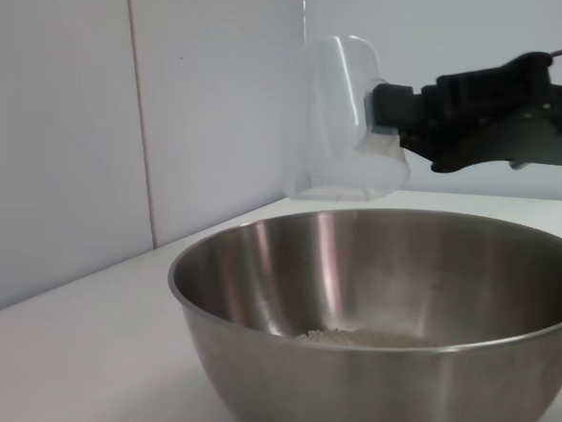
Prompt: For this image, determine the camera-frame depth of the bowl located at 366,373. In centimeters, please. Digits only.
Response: 22.0

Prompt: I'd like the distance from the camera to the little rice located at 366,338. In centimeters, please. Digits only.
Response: 40.8

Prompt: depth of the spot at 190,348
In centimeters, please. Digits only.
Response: 41.8

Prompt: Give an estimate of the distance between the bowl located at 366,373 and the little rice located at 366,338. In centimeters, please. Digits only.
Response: 19.2

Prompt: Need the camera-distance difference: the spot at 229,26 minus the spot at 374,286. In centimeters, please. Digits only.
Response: 35.3

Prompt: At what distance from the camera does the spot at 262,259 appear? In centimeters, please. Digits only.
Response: 40.0

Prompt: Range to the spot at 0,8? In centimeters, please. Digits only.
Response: 49.6

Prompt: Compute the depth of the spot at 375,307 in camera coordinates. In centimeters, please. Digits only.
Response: 41.5

